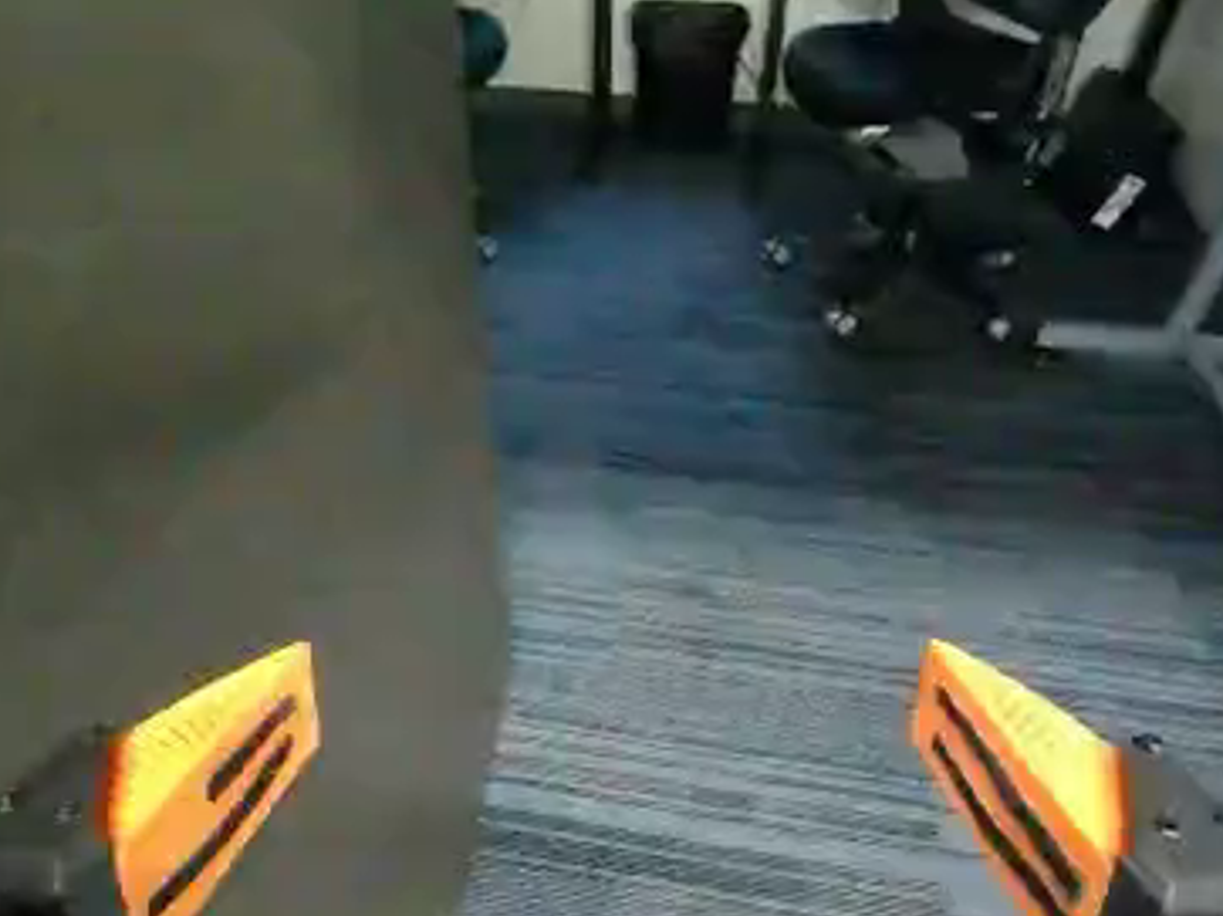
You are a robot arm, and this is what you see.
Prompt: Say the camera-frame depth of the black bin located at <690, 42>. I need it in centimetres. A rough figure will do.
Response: roughly 249 centimetres

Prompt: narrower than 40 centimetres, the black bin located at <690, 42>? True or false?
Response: true

